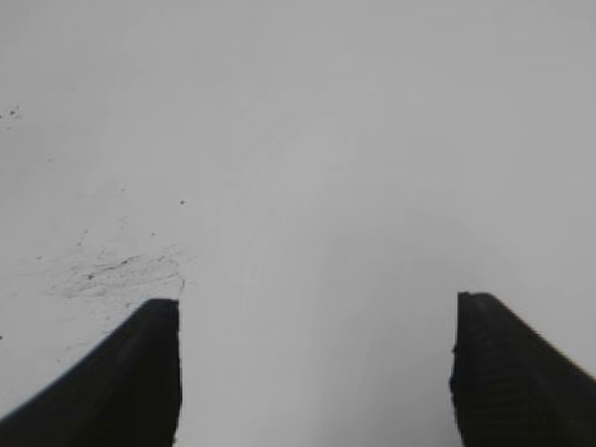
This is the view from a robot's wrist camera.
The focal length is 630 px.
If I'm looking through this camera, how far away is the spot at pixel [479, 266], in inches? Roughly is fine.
15
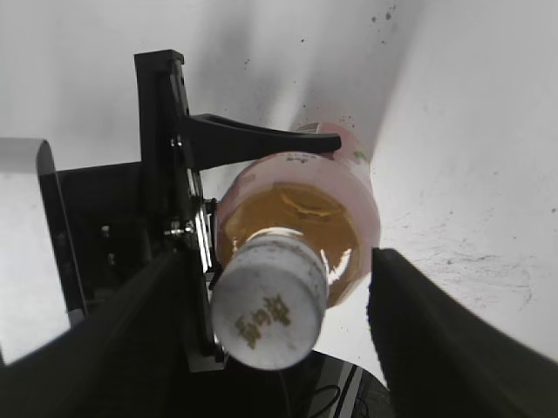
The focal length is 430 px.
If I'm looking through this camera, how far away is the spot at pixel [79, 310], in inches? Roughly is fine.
5
